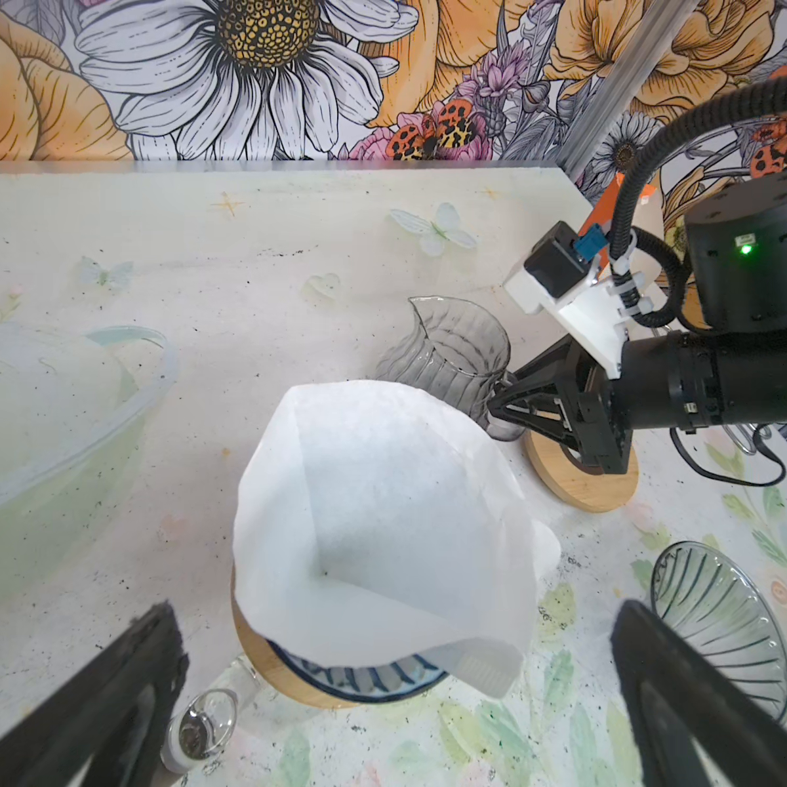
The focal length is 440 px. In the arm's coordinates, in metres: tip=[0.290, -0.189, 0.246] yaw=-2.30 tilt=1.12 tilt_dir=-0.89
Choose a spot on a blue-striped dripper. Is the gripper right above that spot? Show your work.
Blue-striped dripper: at (358, 681)
Where the gripper would land: (359, 653)
Error right in the image ≈ 0.007 m
Error up in the image ≈ -0.005 m
Image right, in the arm's axes = (cos(yaw), sin(yaw)) = (cos(-2.30), sin(-2.30)) = (-0.666, -0.746)
Image up, in the arm's axes = (-sin(yaw), cos(yaw)) = (0.746, -0.666)
Move = error right × image right + error up × image up = 0.007 × (-0.666, -0.746) + (-0.005) × (0.746, -0.666) = (-0.008, -0.002) m
Goal = tip + move = (0.290, -0.189) + (-0.008, -0.002) = (0.282, -0.191) m
Length of the move = √((-0.008)² + (-0.002)²) = 0.008 m
Lined up (within 0.02 m)? 0.008 < 0.02, so yes
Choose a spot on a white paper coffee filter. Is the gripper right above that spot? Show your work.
White paper coffee filter: at (384, 519)
Where the gripper would land: (359, 653)
Error right in the image ≈ 0.023 m
Error up in the image ≈ 0.055 m
Image right, in the arm's axes = (cos(yaw), sin(yaw)) = (cos(-2.30), sin(-2.30)) = (-0.666, -0.746)
Image up, in the arm's axes = (-sin(yaw), cos(yaw)) = (0.746, -0.666)
Move = error right × image right + error up × image up = 0.023 × (-0.666, -0.746) + 0.055 × (0.746, -0.666) = (0.026, -0.054) m
Goal = tip + move = (0.290, -0.189) + (0.026, -0.054) = (0.316, -0.243) m
Length of the move = √(0.026² + (-0.054)²) = 0.060 m
Lined up (within 0.02 m)? 0.060 ≥ 0.02, so no
